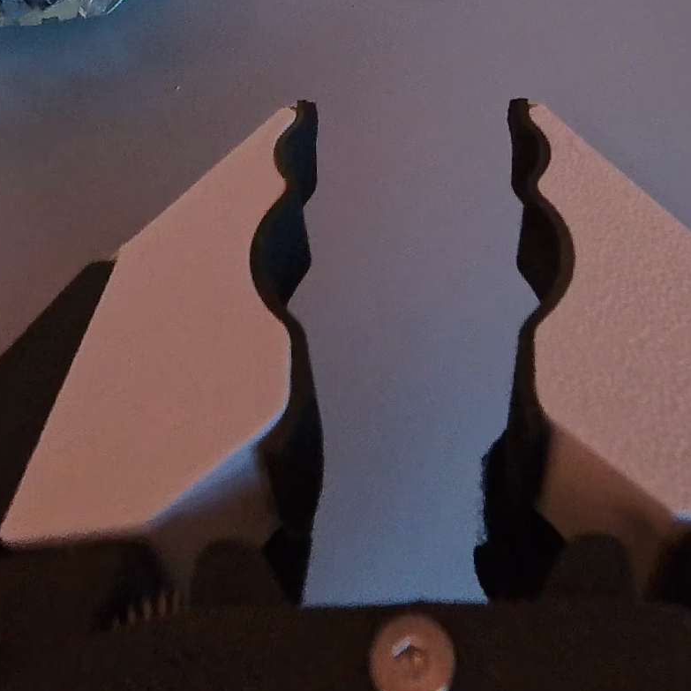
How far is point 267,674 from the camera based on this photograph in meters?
0.058

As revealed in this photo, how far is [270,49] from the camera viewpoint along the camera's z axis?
23.5 cm

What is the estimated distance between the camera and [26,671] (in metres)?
0.064

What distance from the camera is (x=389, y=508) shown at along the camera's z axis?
0.199m

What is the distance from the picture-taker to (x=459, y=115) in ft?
0.759

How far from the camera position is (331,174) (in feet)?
0.733

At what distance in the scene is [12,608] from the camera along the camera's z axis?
2.66 inches

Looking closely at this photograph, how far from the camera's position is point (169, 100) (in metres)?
0.228

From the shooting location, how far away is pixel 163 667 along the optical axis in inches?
2.33
